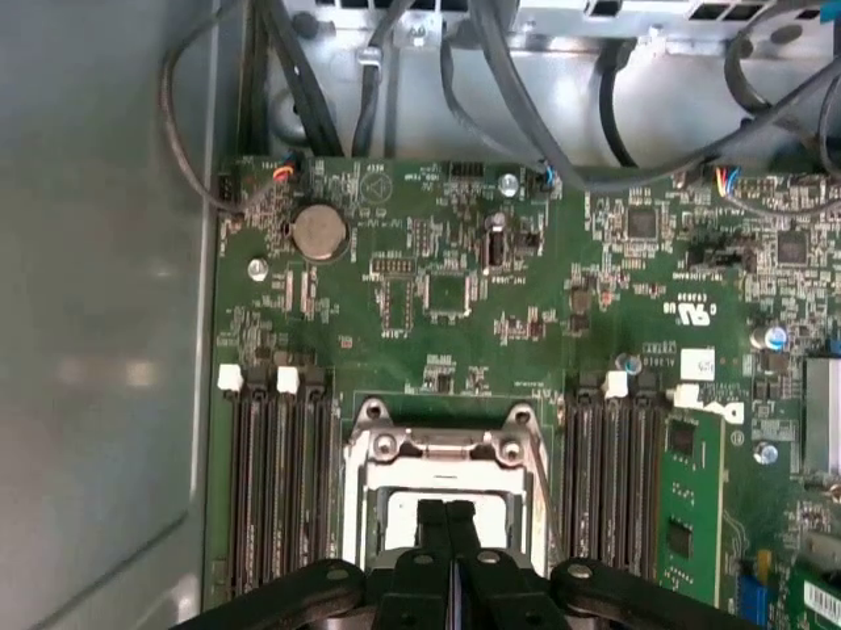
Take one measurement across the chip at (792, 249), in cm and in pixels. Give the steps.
Real span: about 1.3 cm
Edges: (792, 230), (792, 264)
Span in the image = 264 - 230 = 34 px
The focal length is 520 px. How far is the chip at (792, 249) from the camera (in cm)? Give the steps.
Depth = focal length * real span / span in the image = 520 * 1.3 / 34 = 19.9 cm
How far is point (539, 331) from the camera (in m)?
0.197
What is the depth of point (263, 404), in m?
0.193
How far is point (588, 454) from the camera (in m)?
0.193
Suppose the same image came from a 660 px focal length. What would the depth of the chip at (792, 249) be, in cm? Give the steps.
Depth = focal length * real span / span in the image = 660 * 1.3 / 34 = 25.2 cm
